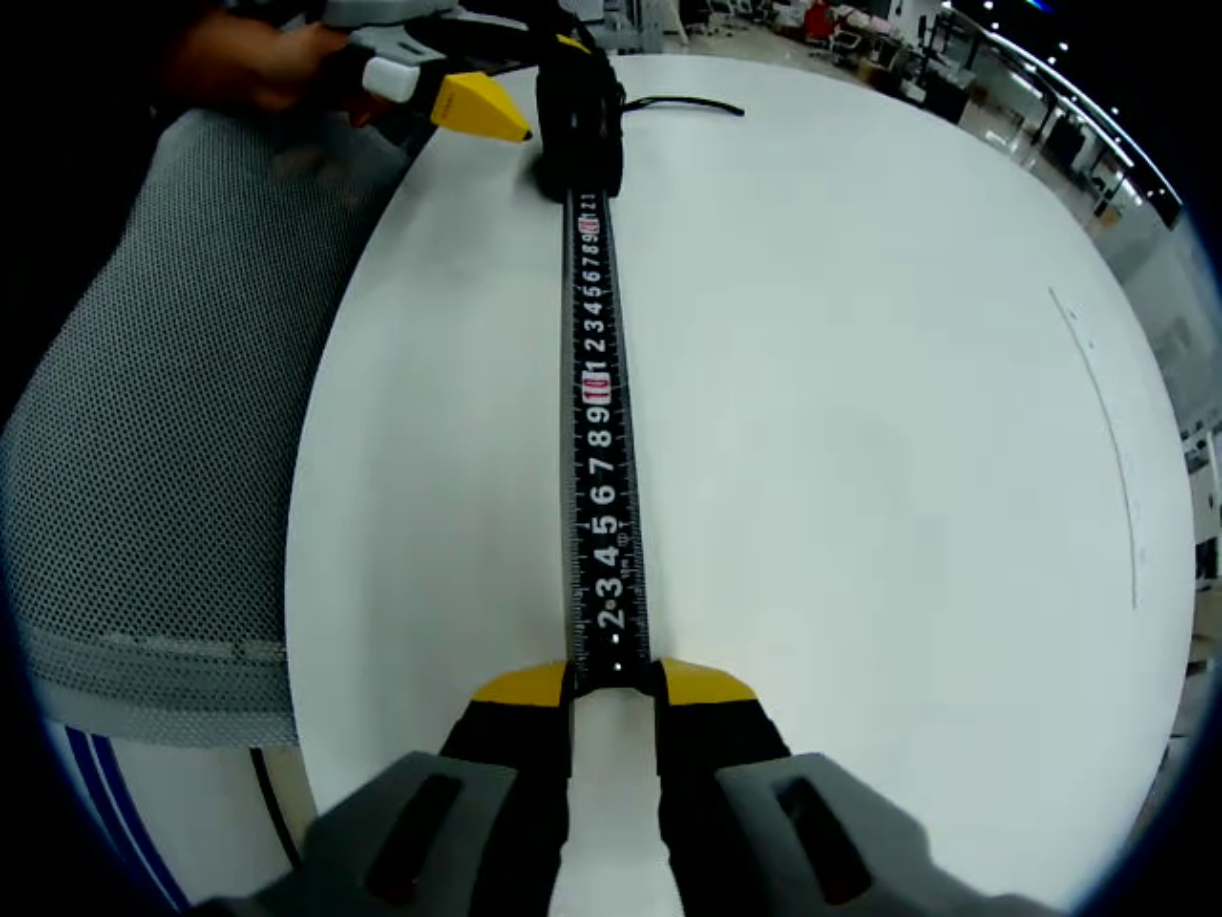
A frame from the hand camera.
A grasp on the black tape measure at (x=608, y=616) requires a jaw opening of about 2.1 centimetres.
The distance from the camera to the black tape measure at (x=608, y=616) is 11.7 centimetres.
